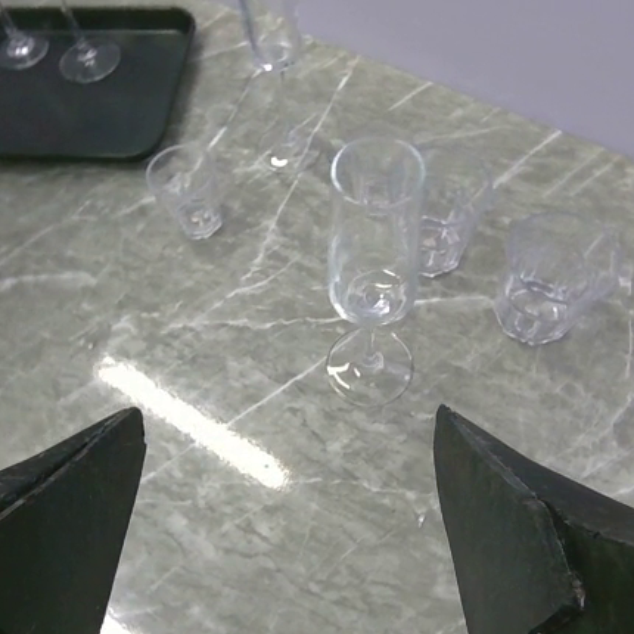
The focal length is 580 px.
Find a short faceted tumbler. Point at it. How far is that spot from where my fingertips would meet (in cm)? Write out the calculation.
Where the fingertips would meet: at (285, 422), depth ~ 14.9 cm
Short faceted tumbler: at (562, 254), depth ~ 53.6 cm
Ahead = object depth - fingertip depth = 53.6 - 14.9 = 38.7 cm
Right of the fingertips ~ 24.3 cm
Down from the fingertips ~ -10.8 cm
Straight-line distance = sqrt(ahead**2 + right**2 + down**2) = sqrt(38.7**2 + 24.3**2 + (-10.8)**2) = 47.0 cm
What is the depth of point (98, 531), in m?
0.117
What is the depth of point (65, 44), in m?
0.717
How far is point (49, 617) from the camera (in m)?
0.095
